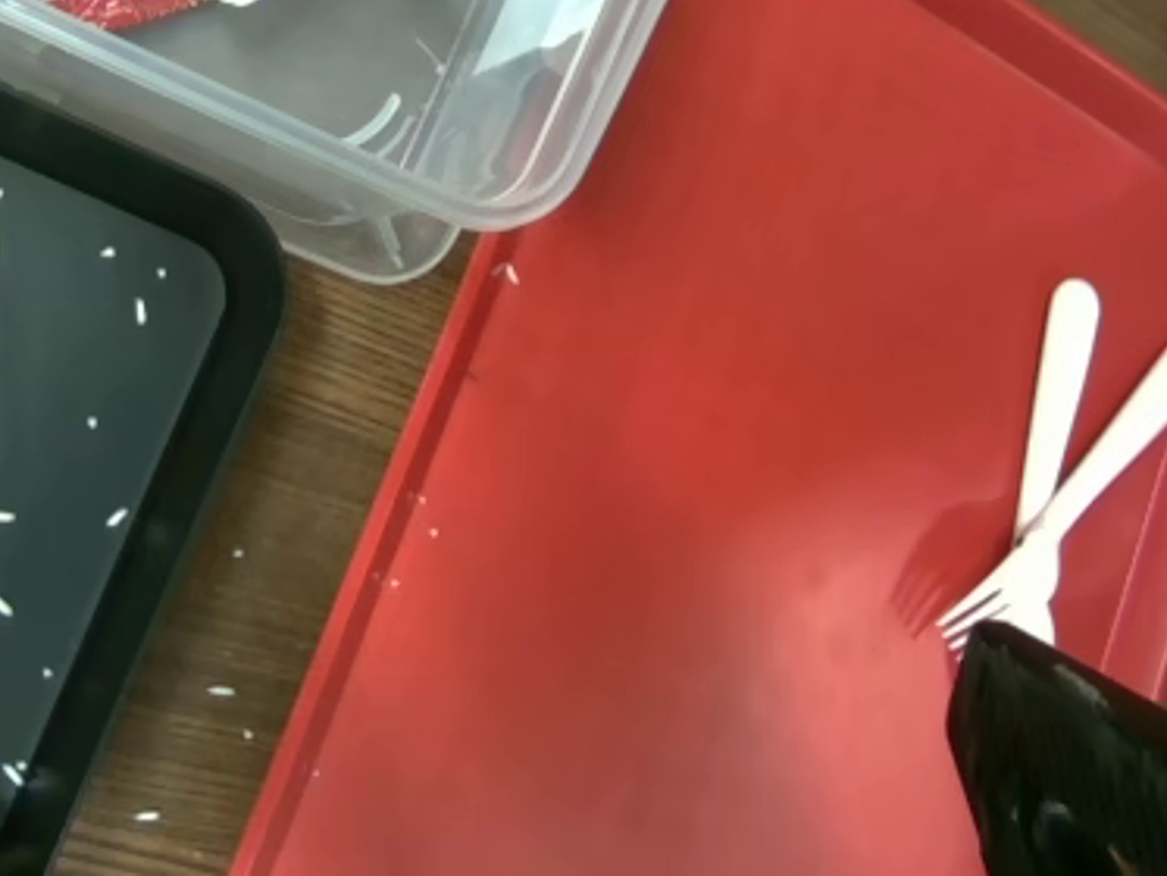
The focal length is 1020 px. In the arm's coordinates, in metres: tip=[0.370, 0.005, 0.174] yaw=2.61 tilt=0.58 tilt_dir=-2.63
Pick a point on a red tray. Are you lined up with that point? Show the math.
Red tray: at (630, 683)
Where the gripper would land: (245, 465)
Error right in the picture ≈ 0.115 m
Error up in the picture ≈ -0.068 m
Picture right, in the arm's axes = (cos(yaw), sin(yaw)) = (cos(2.61), sin(2.61)) = (-0.862, 0.507)
Picture up, in the arm's axes = (-sin(yaw), cos(yaw)) = (-0.507, -0.862)
Move = error right * picture right + error up * picture up = 0.115 * (-0.862, 0.507) + (-0.068) * (-0.507, -0.862) = (-0.065, 0.117) m
New position = tip + move = (0.370, 0.005) + (-0.065, 0.117) = (0.305, 0.122) m
Length of the move = sqrt((-0.065)^2 + 0.117^2) = 0.134 m
Lined up (within 0.02 m)? 0.134 >= 0.02, so no
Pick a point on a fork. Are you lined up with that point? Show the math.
Fork: at (1012, 595)
Where the gripper would land: (245, 465)
Error right in the picture ≈ 0.244 m
Error up in the picture ≈ -0.047 m
Picture right, in the arm's axes = (cos(yaw), sin(yaw)) = (cos(2.61), sin(2.61)) = (-0.862, 0.507)
Picture up, in the arm's axes = (-sin(yaw), cos(yaw)) = (-0.507, -0.862)
Move = error right * picture right + error up * picture up = 0.244 * (-0.862, 0.507) + (-0.047) * (-0.507, -0.862) = (-0.186, 0.164) m
New position = tip + move = (0.370, 0.005) + (-0.186, 0.164) = (0.184, 0.169) m
Length of the move = sqrt((-0.186)^2 + 0.164^2) = 0.248 m
Lined up (within 0.02 m)? 0.248 >= 0.02, so no
